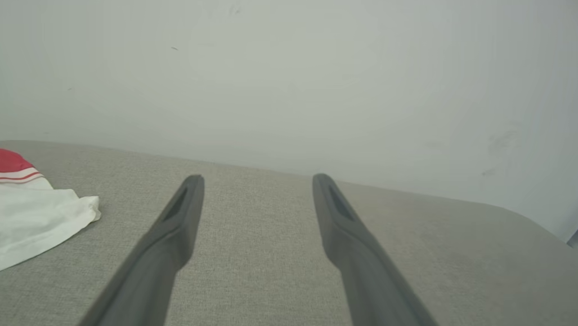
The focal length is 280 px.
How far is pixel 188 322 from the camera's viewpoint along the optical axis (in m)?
0.212

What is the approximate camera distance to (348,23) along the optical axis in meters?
0.564

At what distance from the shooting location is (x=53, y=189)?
0.301 m

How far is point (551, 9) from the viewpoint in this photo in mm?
618

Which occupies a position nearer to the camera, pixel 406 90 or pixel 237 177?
pixel 237 177

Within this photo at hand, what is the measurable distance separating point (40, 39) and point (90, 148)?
10.52 inches

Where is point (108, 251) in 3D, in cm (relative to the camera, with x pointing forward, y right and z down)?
(24.7, -17.2, 8.5)

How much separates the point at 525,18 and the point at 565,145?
0.417 meters

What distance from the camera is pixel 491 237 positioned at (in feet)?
1.545

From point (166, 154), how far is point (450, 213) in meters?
0.595

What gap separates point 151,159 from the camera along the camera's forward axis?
1.428 feet

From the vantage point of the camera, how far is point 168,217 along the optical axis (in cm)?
8.0

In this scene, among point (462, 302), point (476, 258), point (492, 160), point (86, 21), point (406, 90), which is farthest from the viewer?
point (492, 160)

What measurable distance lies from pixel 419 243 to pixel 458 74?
461mm

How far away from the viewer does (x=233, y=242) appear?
0.987ft

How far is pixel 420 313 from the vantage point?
0.059m

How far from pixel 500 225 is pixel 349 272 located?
1.966ft

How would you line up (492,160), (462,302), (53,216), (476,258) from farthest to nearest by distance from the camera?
(492,160) → (476,258) → (462,302) → (53,216)

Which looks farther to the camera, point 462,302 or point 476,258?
point 476,258

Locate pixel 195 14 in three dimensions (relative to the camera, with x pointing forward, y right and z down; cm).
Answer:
(51.0, -18.0, -28.5)

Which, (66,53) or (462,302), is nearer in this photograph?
(462,302)

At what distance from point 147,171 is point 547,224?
121.1cm

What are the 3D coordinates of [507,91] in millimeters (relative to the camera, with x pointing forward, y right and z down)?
(690, 536, -175)
